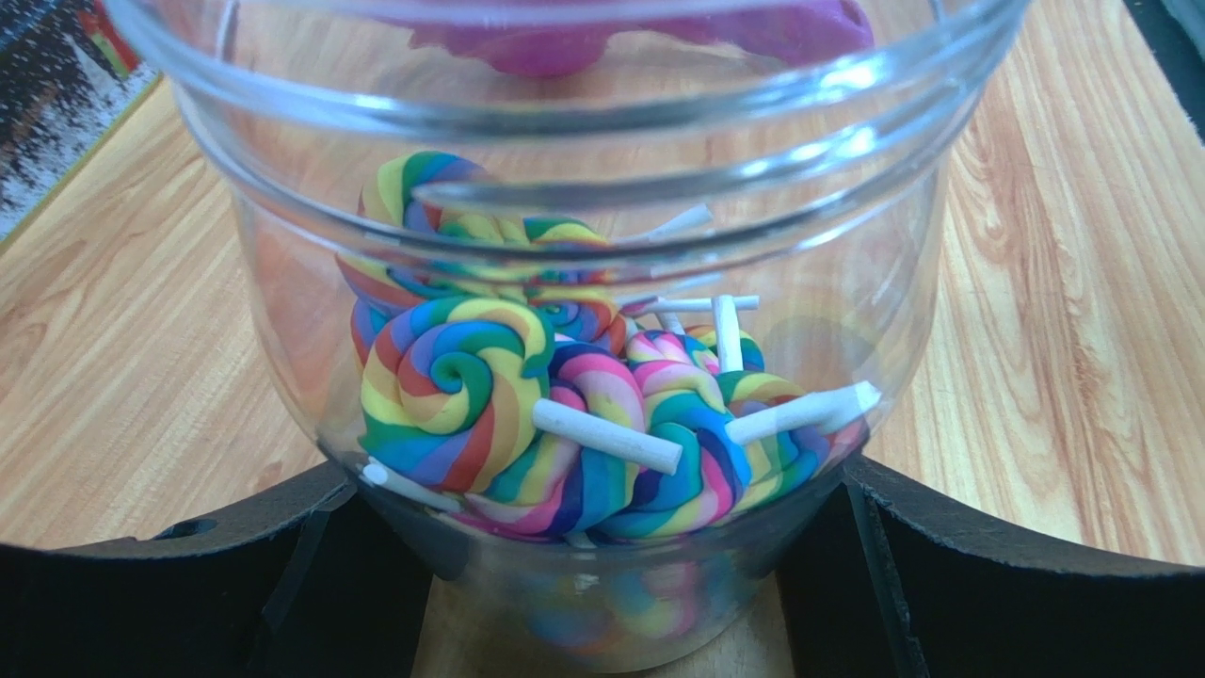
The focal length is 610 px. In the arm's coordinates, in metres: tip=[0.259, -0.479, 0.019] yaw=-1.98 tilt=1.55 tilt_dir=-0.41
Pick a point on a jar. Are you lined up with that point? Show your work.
Jar: at (533, 401)
Where the gripper would land, going straight down: (610, 437)
Gap right in the picture: about -0.001 m
Gap up in the picture: about -0.041 m (measured in the arm's xy plane; from this camera angle, the point appears above the landing spot)
Picture right, in the arm's axes = (cos(yaw), sin(yaw)) = (cos(-1.98), sin(-1.98)) = (-0.398, -0.917)
Picture up, in the arm's axes = (-sin(yaw), cos(yaw)) = (0.917, -0.398)
Move = gap right * picture right + gap up * picture up = -0.001 * (-0.398, -0.917) + (-0.041) * (0.917, -0.398) = (-0.037, 0.017) m
New position = tip + move = (0.259, -0.479) + (-0.037, 0.017) = (0.222, -0.462) m
Distance to move = sqrt((-0.037)^2 + 0.017^2) = 0.041 m
Lined up (within 0.02 m)? 0.041 >= 0.02, so no
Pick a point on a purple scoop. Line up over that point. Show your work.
Purple scoop: at (810, 31)
Where the gripper would land, going straight down: (610, 437)
Gap right in the picture: about 0.077 m
Gap up in the picture: about 0.161 m
Picture right, in the arm's axes = (cos(yaw), sin(yaw)) = (cos(-1.98), sin(-1.98)) = (-0.398, -0.917)
Picture up, in the arm's axes = (-sin(yaw), cos(yaw)) = (0.917, -0.398)
Move = gap right * picture right + gap up * picture up = 0.077 * (-0.398, -0.917) + 0.161 * (0.917, -0.398) = (0.117, -0.135) m
New position = tip + move = (0.259, -0.479) + (0.117, -0.135) = (0.376, -0.614) m
Distance to move = sqrt(0.117^2 + (-0.135)^2) = 0.179 m
Lined up before moving (within 0.02 m)? 0.179 >= 0.02, so no
